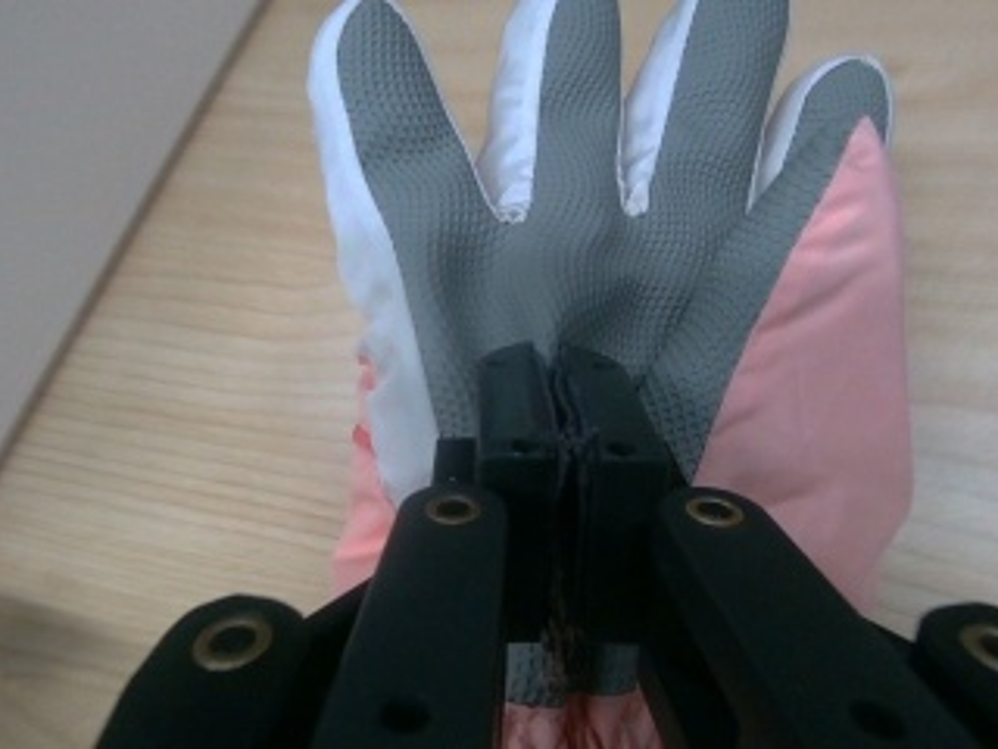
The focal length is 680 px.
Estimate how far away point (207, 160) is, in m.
0.254
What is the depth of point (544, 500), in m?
0.080
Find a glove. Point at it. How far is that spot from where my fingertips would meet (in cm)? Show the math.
Where the fingertips would meet: at (529, 413), depth: about 11.2 cm
Glove: at (644, 235), depth: about 14.2 cm
Ahead = object depth - fingertip depth = 14.2 - 11.2 = 3.0 cm
Right of the fingertips: about 2.6 cm
Down from the fingertips: about -3.5 cm
Distance = sqrt(ahead^2 + right^2 + down^2) = sqrt(3.0^2 + 2.6^2 + (-3.5)^2) = 5.3 cm
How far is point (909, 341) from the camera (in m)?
0.162
